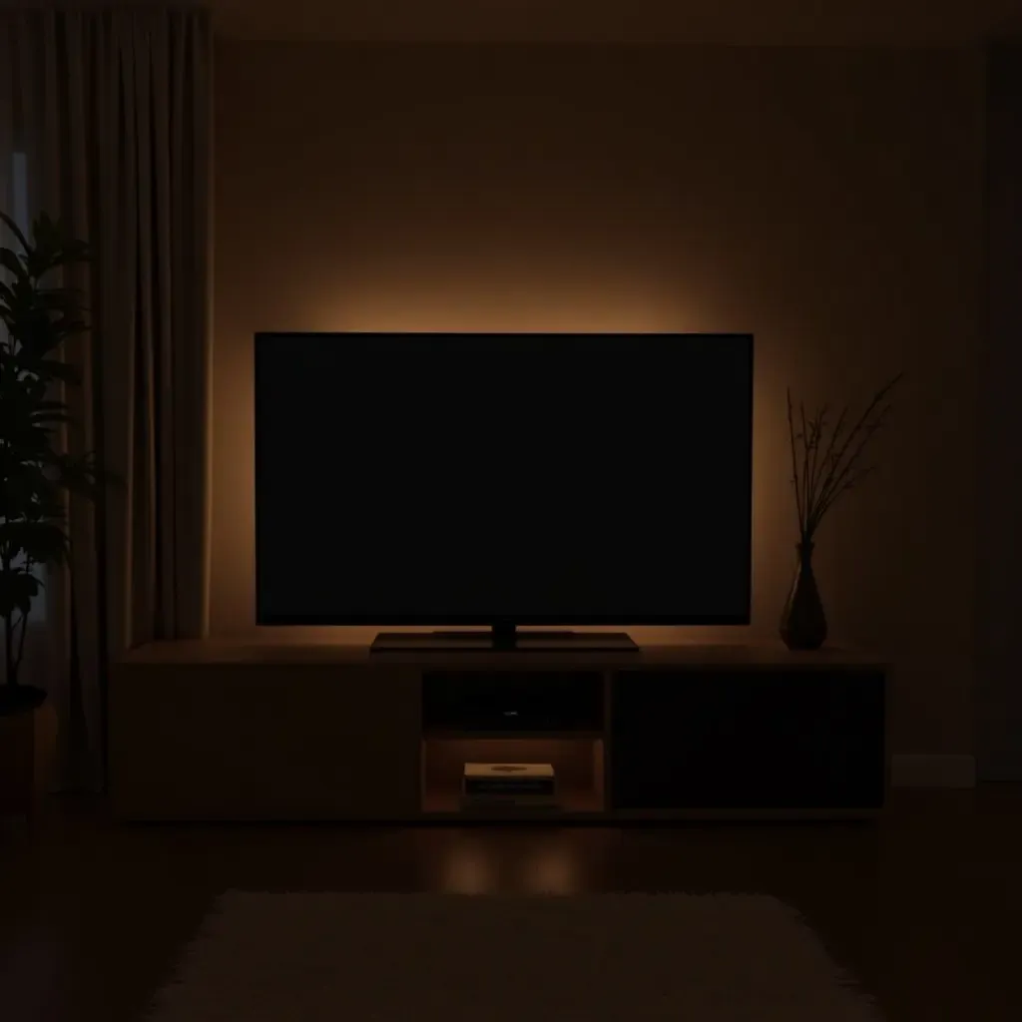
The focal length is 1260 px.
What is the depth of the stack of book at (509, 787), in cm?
381.4
